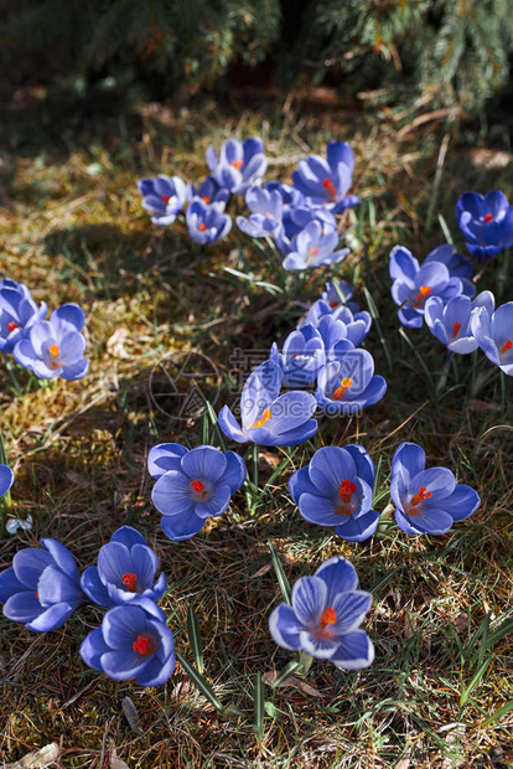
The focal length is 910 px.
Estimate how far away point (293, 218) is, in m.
0.658
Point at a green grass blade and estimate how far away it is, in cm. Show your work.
Location: (195, 638)
Edge pixels: (190, 605), (201, 672)
Apparent size = sqrt((201 - 190)^2 + (672 - 605)^2) = 68 px
Real size ≈ 3.7 cm
Distance from the camera = focal length * real size / apparent size = 910 * 3.7 / 68 = 49.5 cm
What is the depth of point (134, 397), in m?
0.662
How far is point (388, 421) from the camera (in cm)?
62.2
